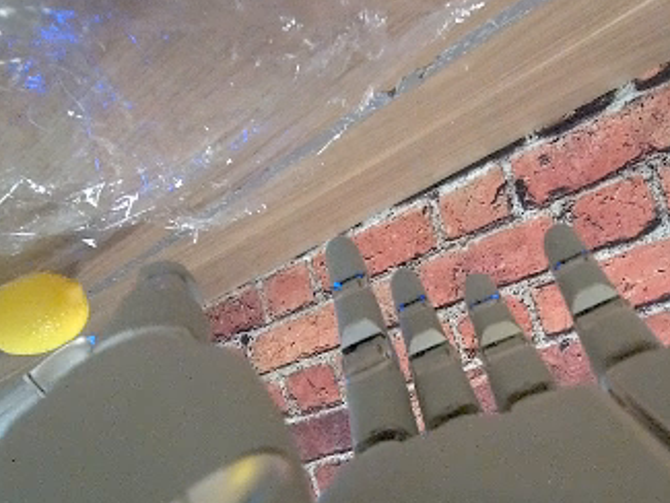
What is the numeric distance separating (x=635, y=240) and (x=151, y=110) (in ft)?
1.54

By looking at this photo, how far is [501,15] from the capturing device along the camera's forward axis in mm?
276

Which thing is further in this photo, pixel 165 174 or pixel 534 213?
pixel 534 213

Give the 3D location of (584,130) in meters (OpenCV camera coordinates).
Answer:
(0.277, -0.121, 0.494)

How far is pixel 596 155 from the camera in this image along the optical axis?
1.598ft

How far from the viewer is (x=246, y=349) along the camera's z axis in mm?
737

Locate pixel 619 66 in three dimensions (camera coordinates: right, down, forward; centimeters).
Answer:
(26.7, -15.7, 42.1)

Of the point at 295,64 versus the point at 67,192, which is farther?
the point at 67,192

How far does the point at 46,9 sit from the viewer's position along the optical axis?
0.598 feet

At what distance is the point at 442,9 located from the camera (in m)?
0.25

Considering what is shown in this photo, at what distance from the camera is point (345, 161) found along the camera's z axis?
15.79 inches

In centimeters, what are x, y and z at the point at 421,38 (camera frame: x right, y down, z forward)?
(5.1, -10.9, 26.9)

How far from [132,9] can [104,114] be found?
6.6 cm

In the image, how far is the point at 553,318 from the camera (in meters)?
0.51

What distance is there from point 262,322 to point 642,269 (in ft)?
1.70

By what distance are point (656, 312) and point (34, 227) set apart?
1.825 ft

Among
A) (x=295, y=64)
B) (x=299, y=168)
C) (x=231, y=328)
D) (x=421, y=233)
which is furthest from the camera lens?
(x=231, y=328)

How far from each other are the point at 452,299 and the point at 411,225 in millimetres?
104

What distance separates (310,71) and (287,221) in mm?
252

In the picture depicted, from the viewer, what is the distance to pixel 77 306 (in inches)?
15.50

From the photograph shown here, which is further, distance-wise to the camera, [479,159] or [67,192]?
[479,159]

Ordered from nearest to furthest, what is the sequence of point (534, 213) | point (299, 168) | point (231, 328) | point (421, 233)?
point (299, 168), point (534, 213), point (421, 233), point (231, 328)

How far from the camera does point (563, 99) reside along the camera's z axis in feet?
1.48
